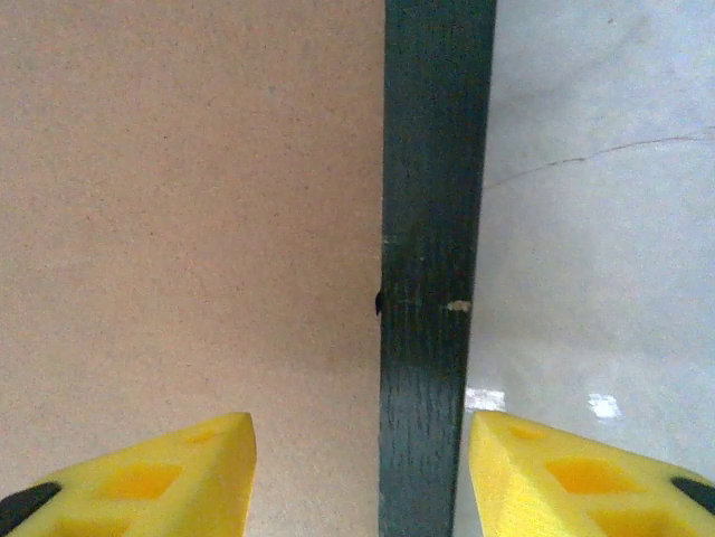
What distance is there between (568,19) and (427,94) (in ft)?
0.126

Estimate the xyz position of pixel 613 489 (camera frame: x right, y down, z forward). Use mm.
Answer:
(40, 33, 66)

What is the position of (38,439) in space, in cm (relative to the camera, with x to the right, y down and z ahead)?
(-12.9, 6.9, 17.8)

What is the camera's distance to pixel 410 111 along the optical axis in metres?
0.079

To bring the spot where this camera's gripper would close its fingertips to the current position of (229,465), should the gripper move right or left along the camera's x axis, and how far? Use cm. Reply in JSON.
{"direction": "left", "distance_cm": 2.3}

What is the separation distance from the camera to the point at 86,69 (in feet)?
0.408

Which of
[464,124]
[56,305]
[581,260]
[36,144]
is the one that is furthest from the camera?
[56,305]

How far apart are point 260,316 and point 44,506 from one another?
76 mm

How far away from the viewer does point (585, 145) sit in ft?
0.309

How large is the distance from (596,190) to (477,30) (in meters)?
0.046

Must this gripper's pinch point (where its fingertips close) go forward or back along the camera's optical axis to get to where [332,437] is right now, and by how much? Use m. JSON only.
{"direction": "forward", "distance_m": 0.045}

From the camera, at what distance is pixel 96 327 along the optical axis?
155mm

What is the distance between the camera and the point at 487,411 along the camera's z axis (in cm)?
8.9

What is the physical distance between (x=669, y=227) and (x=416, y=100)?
63 mm

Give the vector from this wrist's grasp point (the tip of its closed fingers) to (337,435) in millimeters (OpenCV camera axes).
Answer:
(-6, 17, 44)

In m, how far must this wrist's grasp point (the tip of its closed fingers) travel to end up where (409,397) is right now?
0.017

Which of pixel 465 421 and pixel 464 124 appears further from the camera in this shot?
pixel 465 421

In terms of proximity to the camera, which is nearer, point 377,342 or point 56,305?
point 377,342

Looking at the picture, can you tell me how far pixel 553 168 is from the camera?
0.097 m

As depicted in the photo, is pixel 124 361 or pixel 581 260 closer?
pixel 581 260

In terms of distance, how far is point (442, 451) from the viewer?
107mm

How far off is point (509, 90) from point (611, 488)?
7.8 cm

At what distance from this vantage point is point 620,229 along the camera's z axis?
0.097 m

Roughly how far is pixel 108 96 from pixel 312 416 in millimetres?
113

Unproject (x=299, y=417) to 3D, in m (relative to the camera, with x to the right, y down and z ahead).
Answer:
(-0.017, 0.047, 0.139)

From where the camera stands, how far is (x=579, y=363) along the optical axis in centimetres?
10.9

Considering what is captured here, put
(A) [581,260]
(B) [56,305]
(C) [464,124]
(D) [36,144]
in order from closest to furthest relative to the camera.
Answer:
(C) [464,124] < (A) [581,260] < (D) [36,144] < (B) [56,305]
